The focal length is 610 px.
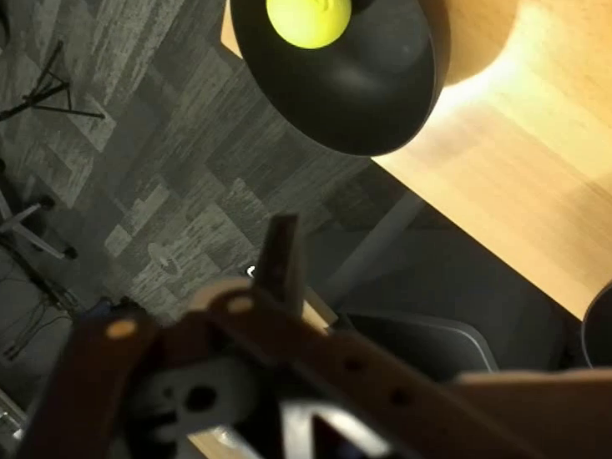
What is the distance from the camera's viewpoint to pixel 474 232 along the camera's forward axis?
0.513 metres

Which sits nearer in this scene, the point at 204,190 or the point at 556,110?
the point at 556,110

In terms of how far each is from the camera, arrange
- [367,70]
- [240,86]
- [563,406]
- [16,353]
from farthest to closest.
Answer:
[16,353], [240,86], [367,70], [563,406]

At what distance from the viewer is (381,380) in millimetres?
87

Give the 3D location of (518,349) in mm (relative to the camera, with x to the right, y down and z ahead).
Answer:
(479, 271, 1332)

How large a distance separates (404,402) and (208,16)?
5.971ft

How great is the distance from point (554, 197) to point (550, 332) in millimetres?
1175

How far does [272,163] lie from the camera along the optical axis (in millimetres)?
1982

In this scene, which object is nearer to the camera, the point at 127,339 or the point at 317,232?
the point at 127,339

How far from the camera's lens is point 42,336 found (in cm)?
433.7

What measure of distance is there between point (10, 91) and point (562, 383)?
3.209 m

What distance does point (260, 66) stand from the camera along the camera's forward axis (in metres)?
0.489

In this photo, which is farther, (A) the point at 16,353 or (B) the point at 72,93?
(A) the point at 16,353

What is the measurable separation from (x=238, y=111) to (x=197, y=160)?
0.386m

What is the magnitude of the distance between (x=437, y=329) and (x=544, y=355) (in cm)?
37.2

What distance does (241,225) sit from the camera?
7.679 feet

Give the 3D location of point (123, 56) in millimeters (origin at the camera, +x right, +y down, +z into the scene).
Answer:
(-617, -594, 2168)

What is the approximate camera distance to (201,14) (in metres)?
1.783

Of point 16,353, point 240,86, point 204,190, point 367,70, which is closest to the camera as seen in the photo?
point 367,70

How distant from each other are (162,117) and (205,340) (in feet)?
7.295

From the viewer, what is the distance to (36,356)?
171.65 inches

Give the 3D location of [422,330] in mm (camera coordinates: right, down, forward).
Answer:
(256, 222, 1317)

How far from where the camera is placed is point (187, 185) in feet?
7.917
